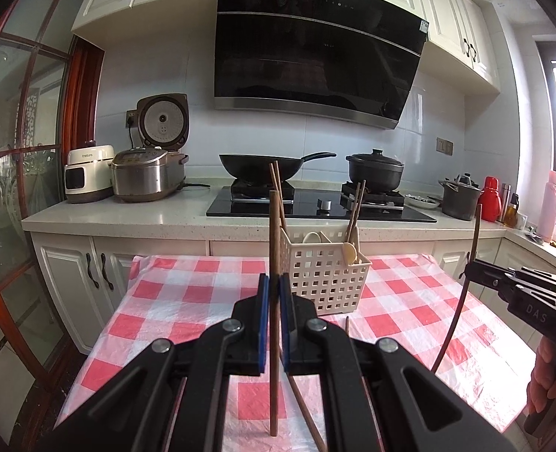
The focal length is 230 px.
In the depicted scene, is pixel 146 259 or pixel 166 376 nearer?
pixel 166 376

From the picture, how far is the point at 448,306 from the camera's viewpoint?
39.2cm

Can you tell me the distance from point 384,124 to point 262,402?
121.9cm

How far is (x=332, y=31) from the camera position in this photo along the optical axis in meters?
0.659

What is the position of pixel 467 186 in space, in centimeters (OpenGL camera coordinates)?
(85.1, 17.5, -75.7)

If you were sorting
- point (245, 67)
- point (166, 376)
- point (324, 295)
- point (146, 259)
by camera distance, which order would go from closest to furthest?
1. point (166, 376)
2. point (324, 295)
3. point (146, 259)
4. point (245, 67)

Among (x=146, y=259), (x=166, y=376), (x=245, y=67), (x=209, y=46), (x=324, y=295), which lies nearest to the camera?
(x=166, y=376)

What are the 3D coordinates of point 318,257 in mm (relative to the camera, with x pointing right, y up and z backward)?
(62, -47, -342)

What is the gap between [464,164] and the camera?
4.062 ft

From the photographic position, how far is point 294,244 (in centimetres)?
32.5

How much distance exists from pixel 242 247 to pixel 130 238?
318 mm

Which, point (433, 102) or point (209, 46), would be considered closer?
point (209, 46)

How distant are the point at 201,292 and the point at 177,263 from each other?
145 millimetres

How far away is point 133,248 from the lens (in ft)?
1.808

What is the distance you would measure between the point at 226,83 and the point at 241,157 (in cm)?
41.6

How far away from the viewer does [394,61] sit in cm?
73.8

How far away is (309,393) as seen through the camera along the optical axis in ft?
0.778

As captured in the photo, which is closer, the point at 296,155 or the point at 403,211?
the point at 403,211

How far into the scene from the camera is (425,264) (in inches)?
23.46

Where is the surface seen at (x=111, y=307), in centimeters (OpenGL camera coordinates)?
(-57.9, -28.8, -61.0)

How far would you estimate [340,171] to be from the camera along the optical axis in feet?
3.810

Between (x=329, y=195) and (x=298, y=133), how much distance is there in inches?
14.35

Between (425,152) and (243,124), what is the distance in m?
1.115
